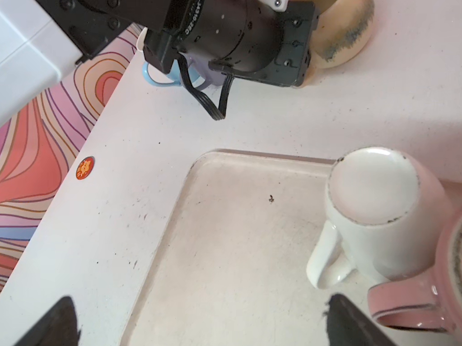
I need the handle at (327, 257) at the tray at (224, 341). Do I move it left or right in the picture?
Answer: Left
With the white mug as the destination, does the tray at (224, 341) travel closer to the camera or farther from the camera?
Answer: Closer
I'm trying to figure out the layout here. Is the tray at (224, 341) on the left or the right of the white mug in the photo?
Answer: Left
Does the white mug need to move down or up in the image so that it reaches the tray at (224, 341)?
Answer: Down
